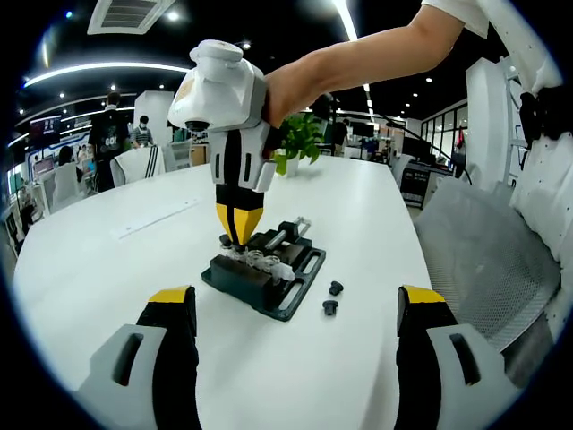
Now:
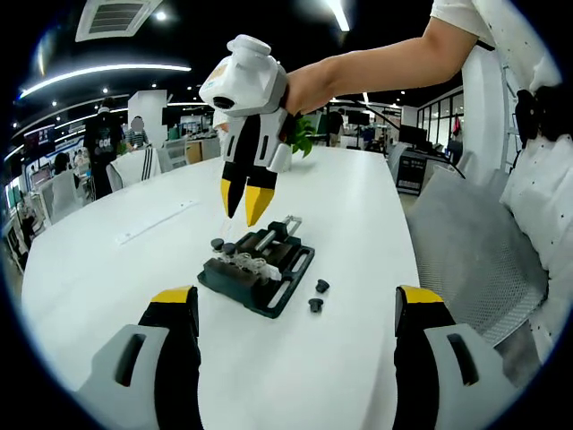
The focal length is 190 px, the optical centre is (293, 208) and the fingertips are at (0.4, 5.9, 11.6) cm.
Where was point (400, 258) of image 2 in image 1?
[411, 261]
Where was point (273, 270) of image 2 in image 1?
[286, 269]
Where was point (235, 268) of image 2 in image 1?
[244, 266]
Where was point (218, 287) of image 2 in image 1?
[223, 286]
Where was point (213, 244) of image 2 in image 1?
[222, 239]
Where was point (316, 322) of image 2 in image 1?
[330, 325]
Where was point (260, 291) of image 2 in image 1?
[270, 292]
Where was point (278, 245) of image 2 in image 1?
[288, 246]
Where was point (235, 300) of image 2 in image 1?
[242, 301]
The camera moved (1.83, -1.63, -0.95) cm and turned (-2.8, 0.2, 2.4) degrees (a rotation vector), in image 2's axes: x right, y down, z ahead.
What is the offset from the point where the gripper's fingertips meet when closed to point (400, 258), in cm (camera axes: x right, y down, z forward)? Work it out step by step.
Same point in image 1: (411, 261)
Lens distortion: too large to triangulate
Estimated depth ≈ 29.8 cm
Right of the camera ≈ 19.6 cm
Down from the camera ≈ 9.0 cm
From the fingertips = (right, down, depth) - fingertips = (19.6, 9.0, 29.8) - (0.4, 5.9, 11.6) = (19.2, 3.1, 18.2) cm
Is that point where the fingertips would close? no
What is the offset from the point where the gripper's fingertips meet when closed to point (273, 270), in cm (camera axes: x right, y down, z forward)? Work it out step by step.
Same point in image 1: (286, 269)
Lens distortion: small
Corrected for the turn = (286, 269) rotated by (2.8, -0.2, -2.4) degrees = (288, 259)
Disparity in x = 288 - 273 = 15 px
Pixels from centre = 288 - 293 = -5 px
Depth = (focal length * move right - pixels from centre * move ahead) / disparity = (190 * 1.83 - (-5) * (-0.95)) / 15 = (347.7 - 4.75) / 15 = 342.95 / 15 = 22.9 cm
Right of the camera ≈ -2.5 cm
Down from the camera ≈ 7.8 cm
From the fingertips = (right, down, depth) - fingertips = (-2.5, 7.8, 22.9) - (0.4, 5.9, 11.6) = (-2.9, 1.9, 11.3) cm
Is that point where the fingertips would close? no
